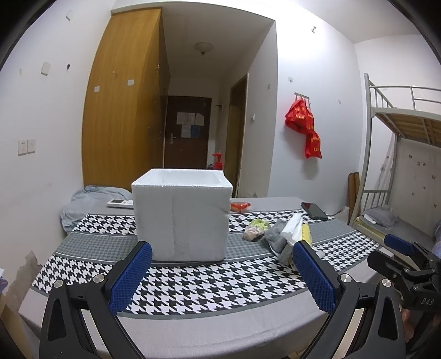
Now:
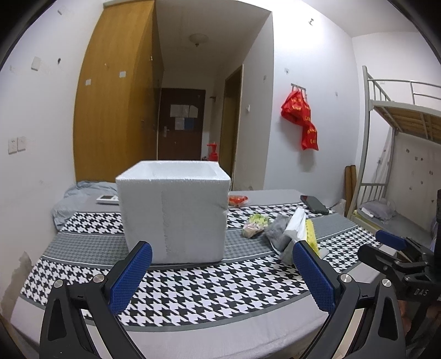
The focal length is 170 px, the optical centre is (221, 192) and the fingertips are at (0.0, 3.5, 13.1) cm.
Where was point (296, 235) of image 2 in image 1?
[291, 237]
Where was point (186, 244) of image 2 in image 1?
[191, 245]
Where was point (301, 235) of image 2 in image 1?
[296, 238]
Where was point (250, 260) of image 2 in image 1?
[250, 260]
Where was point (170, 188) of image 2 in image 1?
[179, 193]
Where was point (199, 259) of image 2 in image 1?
[203, 258]
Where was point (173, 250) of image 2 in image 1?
[179, 250]
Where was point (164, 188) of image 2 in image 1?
[174, 193]
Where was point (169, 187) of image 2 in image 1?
[179, 193]
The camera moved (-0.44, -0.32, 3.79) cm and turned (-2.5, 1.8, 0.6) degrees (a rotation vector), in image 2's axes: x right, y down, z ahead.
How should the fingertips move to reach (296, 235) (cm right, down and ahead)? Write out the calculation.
Match in image 1: (291, 237)
Lens distortion: too large to triangulate
Estimated depth ≈ 26.3 cm
Right of the camera ≈ 12.8 cm
Down from the camera ≈ 7.3 cm
From the fingertips = (right, down, depth) − fingertips = (12.8, 7.3, 26.3) − (0.0, 3.5, 13.1) = (12.8, 3.8, 13.2) cm
Between the fingers? no
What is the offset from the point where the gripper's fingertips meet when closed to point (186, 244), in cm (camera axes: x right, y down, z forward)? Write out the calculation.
Match in image 1: (191, 245)
Lens distortion: small
Corrected for the turn = (191, 245) rotated by (2.5, -1.8, -0.6) degrees = (186, 238)
Disparity in y = 238 − 244 = -6 px, too small to triangulate
Estimated depth ≈ 27.6 cm
Right of the camera ≈ -6.0 cm
Down from the camera ≈ 8.9 cm
From the fingertips = (right, down, depth) − fingertips = (-6.0, 8.9, 27.6) − (0.0, 3.5, 13.1) = (-6.0, 5.4, 14.5) cm
Between the fingers? no
